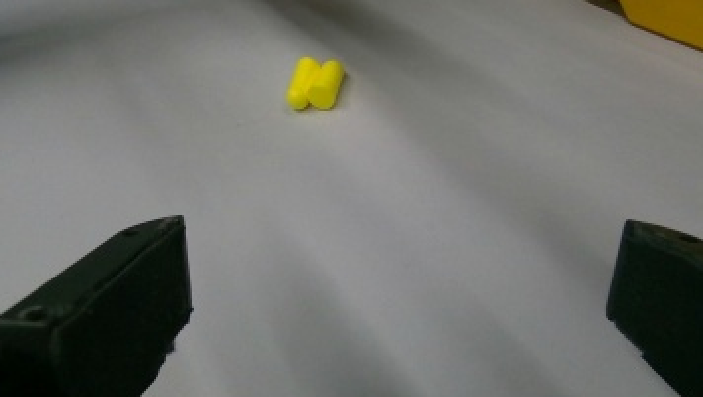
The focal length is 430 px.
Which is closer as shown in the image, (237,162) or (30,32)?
(237,162)

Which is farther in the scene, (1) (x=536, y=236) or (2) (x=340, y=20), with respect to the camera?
(2) (x=340, y=20)

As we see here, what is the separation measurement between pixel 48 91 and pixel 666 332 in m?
0.294

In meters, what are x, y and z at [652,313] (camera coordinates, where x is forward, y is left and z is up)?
(0.068, -0.048, -0.018)

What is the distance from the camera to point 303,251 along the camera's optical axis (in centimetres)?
15.3

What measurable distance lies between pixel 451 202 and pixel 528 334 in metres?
0.051

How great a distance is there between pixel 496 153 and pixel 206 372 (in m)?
0.127

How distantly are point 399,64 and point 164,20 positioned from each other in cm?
16.2

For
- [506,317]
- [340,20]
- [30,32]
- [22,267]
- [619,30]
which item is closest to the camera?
[506,317]

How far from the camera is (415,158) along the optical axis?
0.554ft

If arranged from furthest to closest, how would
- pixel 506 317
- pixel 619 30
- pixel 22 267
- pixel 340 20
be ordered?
pixel 340 20 → pixel 619 30 → pixel 22 267 → pixel 506 317

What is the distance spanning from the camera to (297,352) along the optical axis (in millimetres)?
132

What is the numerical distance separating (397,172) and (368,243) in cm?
3.3

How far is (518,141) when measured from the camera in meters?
0.165

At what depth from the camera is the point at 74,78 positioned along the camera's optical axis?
24.7 cm

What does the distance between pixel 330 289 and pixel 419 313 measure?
0.030 m

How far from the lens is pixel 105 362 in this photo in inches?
2.46

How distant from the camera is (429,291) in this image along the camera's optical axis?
13.6cm

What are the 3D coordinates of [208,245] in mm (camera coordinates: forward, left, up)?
(162, 54, -18)

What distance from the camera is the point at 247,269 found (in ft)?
0.501

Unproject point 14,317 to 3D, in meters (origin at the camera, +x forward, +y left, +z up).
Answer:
(0.055, 0.043, -0.015)

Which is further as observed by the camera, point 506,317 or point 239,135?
point 239,135

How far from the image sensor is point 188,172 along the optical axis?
186 mm
